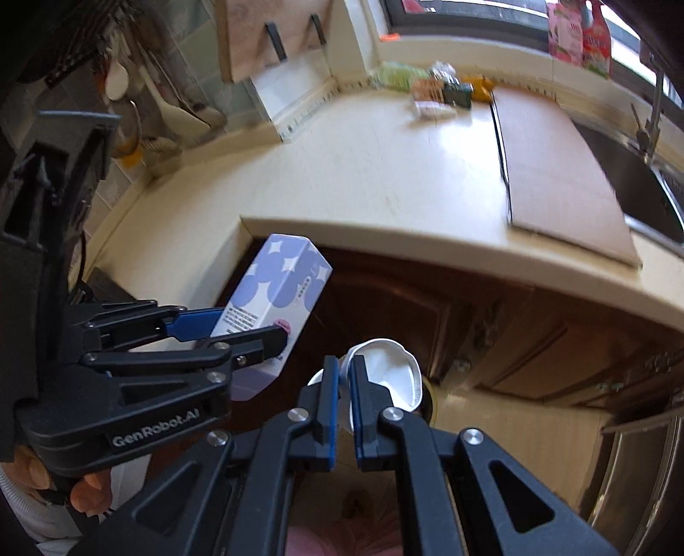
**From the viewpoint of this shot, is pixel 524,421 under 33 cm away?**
Nope

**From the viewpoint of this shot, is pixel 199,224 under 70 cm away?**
Yep

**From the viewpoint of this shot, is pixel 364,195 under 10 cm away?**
Nope

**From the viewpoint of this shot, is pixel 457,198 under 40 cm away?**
Yep

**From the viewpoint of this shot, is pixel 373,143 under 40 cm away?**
Yep

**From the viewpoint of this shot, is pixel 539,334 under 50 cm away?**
Yep

